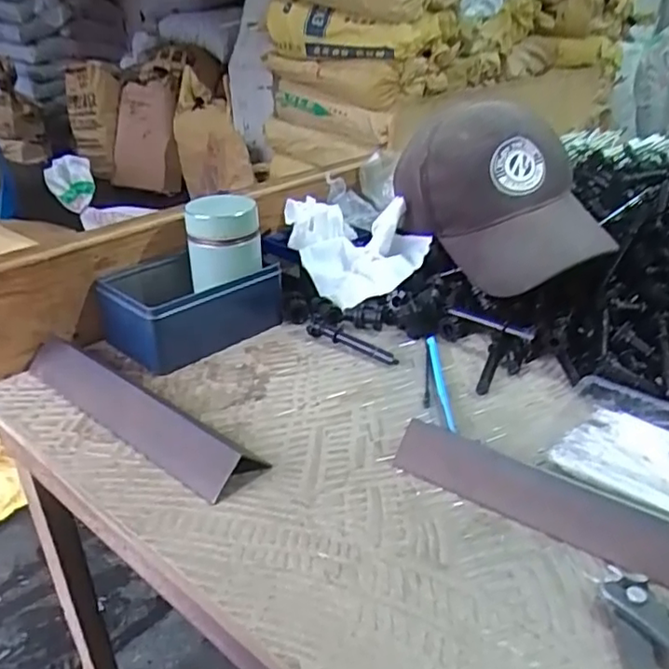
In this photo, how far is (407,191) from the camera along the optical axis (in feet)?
2.180

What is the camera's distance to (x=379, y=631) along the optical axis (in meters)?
0.320

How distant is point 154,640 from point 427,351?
0.990 m

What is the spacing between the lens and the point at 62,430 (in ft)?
1.543

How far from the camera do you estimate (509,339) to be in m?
0.555

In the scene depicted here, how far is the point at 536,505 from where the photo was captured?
0.387 metres

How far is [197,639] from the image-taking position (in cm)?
122.0

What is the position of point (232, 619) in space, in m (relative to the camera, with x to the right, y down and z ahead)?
(-0.053, 0.147, 0.328)

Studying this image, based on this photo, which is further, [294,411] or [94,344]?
[94,344]

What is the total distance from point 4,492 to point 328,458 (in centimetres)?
136.7

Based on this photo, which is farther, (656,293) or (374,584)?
(656,293)

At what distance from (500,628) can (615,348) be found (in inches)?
11.11

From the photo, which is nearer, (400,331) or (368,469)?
(368,469)

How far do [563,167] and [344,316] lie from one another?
262 mm

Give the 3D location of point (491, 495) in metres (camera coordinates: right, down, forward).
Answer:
(0.098, 0.101, 0.397)

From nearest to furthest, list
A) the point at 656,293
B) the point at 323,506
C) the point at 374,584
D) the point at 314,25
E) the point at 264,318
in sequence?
1. the point at 374,584
2. the point at 323,506
3. the point at 656,293
4. the point at 264,318
5. the point at 314,25

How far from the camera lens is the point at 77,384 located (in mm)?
506

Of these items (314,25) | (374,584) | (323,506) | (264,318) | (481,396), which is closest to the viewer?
(374,584)

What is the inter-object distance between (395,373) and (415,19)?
1.939m

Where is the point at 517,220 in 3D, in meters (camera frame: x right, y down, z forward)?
(0.171, -0.107, 0.593)

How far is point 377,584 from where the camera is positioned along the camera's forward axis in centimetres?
34.4

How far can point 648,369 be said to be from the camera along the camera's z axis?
49.5 centimetres

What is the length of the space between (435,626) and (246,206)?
0.386m
